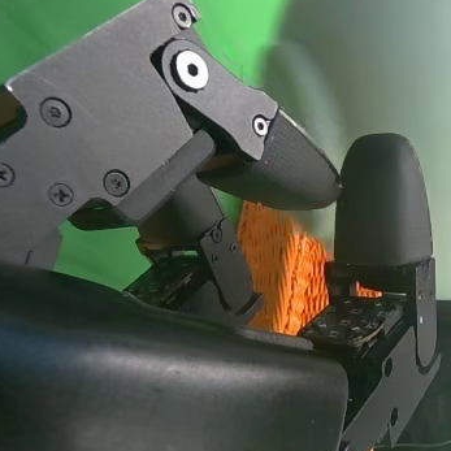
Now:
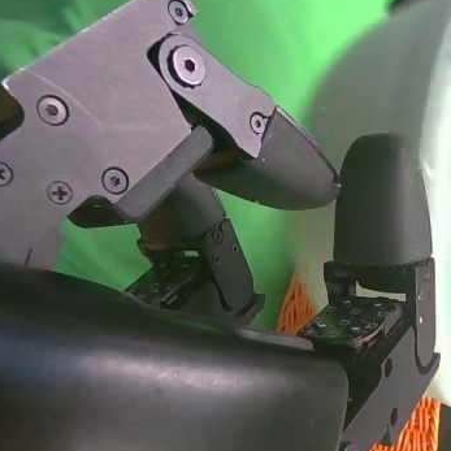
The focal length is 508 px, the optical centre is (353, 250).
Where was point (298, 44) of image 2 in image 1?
[222, 36]
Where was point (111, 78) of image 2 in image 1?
moved
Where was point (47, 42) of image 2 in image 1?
out of view
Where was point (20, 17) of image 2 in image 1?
out of view
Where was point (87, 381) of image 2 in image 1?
on the gripper
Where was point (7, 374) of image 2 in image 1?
on the gripper
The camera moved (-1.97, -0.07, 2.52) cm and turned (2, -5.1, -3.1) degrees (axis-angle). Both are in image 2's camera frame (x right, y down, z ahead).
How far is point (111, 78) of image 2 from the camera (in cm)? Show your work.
In image 1: it moved, so can't triangulate
Depth by eye ~ 9.5 cm
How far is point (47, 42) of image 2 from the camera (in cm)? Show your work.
In image 1: out of view, so can't triangulate
Depth by eye ~ 25.2 cm
